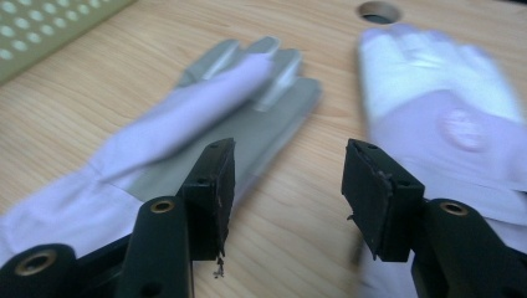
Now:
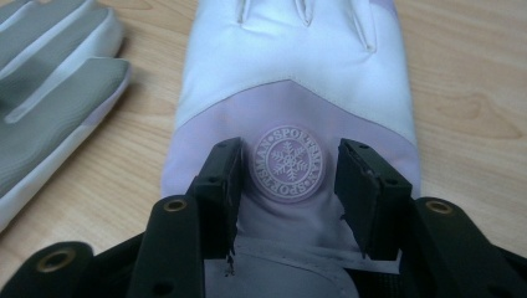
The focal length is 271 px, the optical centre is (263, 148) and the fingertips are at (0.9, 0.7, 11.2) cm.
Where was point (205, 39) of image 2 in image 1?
[383, 70]
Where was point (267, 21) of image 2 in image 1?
[424, 61]
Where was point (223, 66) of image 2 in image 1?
[402, 85]
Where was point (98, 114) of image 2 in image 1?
[309, 111]
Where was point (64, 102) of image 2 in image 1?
[292, 101]
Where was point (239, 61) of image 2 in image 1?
[413, 80]
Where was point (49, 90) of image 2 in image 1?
[280, 94]
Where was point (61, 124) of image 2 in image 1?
[295, 114]
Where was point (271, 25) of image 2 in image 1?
[427, 63]
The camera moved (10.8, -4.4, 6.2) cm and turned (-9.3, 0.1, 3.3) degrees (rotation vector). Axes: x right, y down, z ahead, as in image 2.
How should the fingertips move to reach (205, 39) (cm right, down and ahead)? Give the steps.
Match in image 1: (383, 70)
Lens distortion: small
Without the rotation = (383, 70) rotated by (9.3, -0.1, -3.3) degrees = (384, 12)
Parallax in x = 384 - 205 = 179 px
Pixels from centre = 384 - 263 = 121 px
Depth = (focal length * move right - pixels from centre * move ahead) / parallax = (271 * 10.8 - 121 * 6.2) / 179 = (2926.8 - 750.2) / 179 = 2176.6 / 179 = 12.2 cm
Right of the camera = (x - centre x) * depth / focal length = (205 - 263) * 12.2 / 271 = -2.6 cm
Down from the camera = (y - centre y) * depth / focal length = (39 - 148) * 12.2 / 271 = -4.9 cm
From the fingertips = (right, down, depth) - fingertips = (-2.6, -4.9, 12.2) - (0.9, 0.7, 11.2) = (-3.5, -5.6, 1.0) cm
Between the fingers? no
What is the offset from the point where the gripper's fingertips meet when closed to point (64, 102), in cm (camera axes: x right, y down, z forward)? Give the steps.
Match in image 1: (292, 101)
Lens distortion: small
Without the rotation = (292, 101) rotated by (9.3, -0.1, -3.3) degrees = (289, 52)
Parallax in x = 289 - 64 = 225 px
Pixels from centre = 289 - 263 = 26 px
Depth = (focal length * move right - pixels from centre * move ahead) / parallax = (271 * 10.8 - 26 * 6.2) / 225 = (2926.8 - 161.2) / 225 = 2765.6 / 225 = 12.3 cm
Right of the camera = (x - centre x) * depth / focal length = (64 - 263) * 12.3 / 271 = -9.0 cm
Down from the camera = (y - centre y) * depth / focal length = (102 - 148) * 12.3 / 271 = -2.1 cm
From the fingertips = (right, down, depth) - fingertips = (-9.0, -2.1, 12.3) - (0.9, 0.7, 11.2) = (-9.9, -2.8, 1.1) cm
Between the fingers? no
